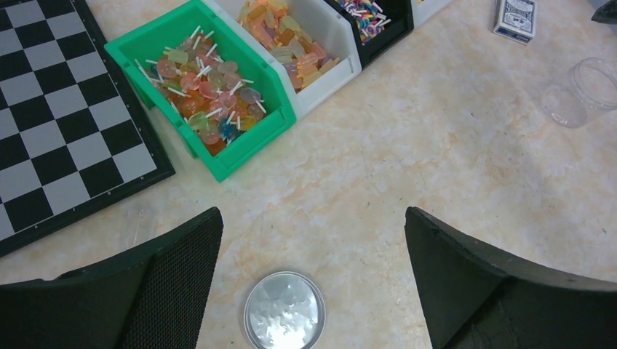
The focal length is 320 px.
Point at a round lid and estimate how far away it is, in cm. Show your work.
Location: (286, 307)
Endpoints: (244, 310), (324, 310)
Apparent span = 324 - 244 = 80 px
Real span: about 8.6 cm
Depth = focal length * real span / apparent span = 320 * 8.6 / 80 = 34.4 cm
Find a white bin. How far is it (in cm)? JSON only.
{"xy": [316, 16], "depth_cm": 40.9}
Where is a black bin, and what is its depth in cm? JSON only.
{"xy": [395, 27], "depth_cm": 45.1}
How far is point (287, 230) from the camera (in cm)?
36.8
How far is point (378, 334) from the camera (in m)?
0.34
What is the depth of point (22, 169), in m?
0.33
